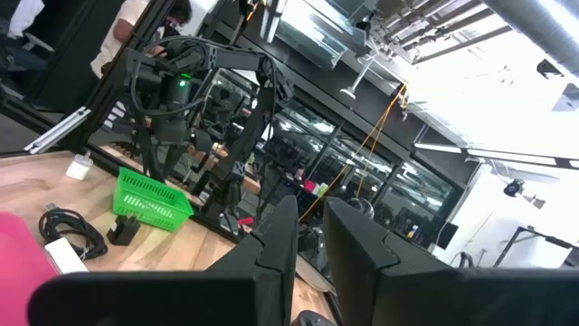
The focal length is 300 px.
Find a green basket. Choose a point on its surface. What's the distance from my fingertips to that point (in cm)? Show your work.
Where the fingertips would meet: at (316, 210), depth ~ 10.9 cm
Green basket: at (147, 199), depth ~ 55.5 cm
Ahead = object depth - fingertip depth = 55.5 - 10.9 = 44.6 cm
Right of the fingertips ~ -27.5 cm
Down from the fingertips ~ 5.5 cm
Distance = sqrt(ahead**2 + right**2 + down**2) = sqrt(44.6**2 + (-27.5)**2 + 5.5**2) = 52.7 cm
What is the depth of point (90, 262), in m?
0.395
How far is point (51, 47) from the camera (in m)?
3.039
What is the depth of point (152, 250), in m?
0.511
